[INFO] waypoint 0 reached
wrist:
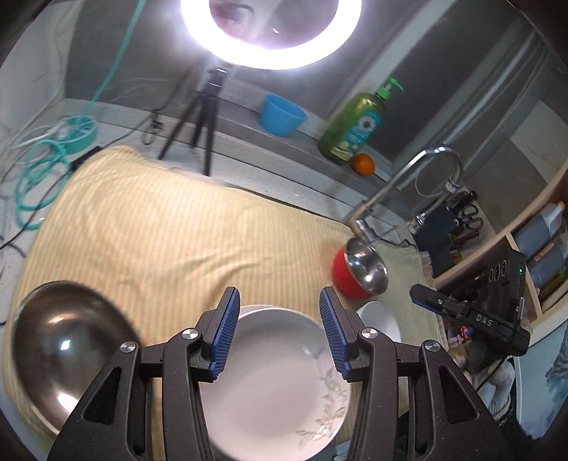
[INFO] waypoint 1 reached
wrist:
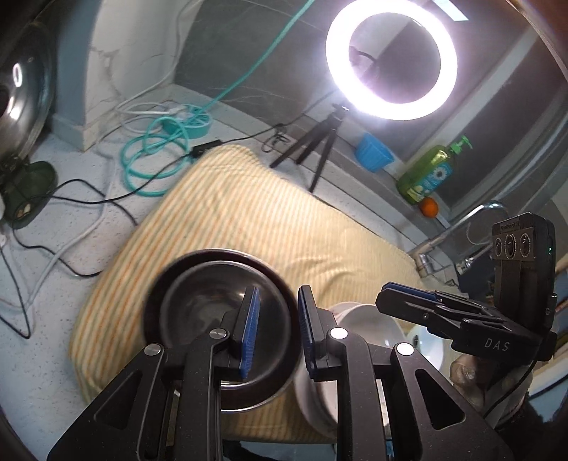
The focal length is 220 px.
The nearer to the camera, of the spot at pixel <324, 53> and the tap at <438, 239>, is the spot at pixel <324, 53>.
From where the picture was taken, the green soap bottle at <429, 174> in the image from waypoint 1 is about 48.9 cm away.
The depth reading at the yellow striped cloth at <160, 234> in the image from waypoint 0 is 25.5 cm.
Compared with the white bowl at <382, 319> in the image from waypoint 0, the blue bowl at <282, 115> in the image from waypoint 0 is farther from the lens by 10.9 cm.
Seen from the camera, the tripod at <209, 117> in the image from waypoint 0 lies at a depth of 32.1 cm.
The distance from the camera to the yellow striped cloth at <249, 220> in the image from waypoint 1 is 32.0 cm.
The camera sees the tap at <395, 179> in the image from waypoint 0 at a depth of 39.1 cm.
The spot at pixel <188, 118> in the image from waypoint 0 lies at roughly 32.0 cm from the camera.
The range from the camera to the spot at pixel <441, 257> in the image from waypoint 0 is 57.7 cm.
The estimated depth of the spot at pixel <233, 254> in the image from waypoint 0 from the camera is 29.7 cm.
